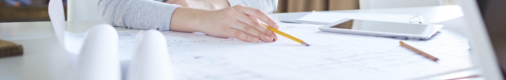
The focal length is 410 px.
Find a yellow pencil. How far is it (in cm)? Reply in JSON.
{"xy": [286, 35], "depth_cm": 58.4}
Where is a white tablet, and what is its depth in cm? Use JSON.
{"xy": [383, 28], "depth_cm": 68.6}
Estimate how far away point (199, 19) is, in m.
0.683
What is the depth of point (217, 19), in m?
0.661
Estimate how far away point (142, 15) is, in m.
0.741
